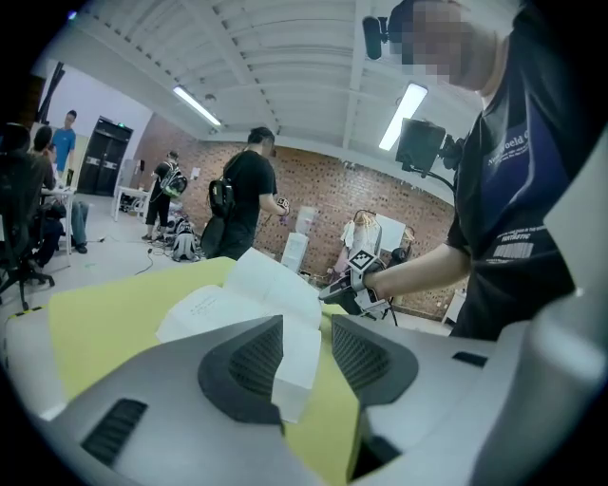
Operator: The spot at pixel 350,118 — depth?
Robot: 168 cm
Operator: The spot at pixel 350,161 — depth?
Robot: 245 cm
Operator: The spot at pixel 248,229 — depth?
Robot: 100 cm
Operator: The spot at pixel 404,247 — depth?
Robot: 209 cm
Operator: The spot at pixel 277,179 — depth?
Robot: 266 cm
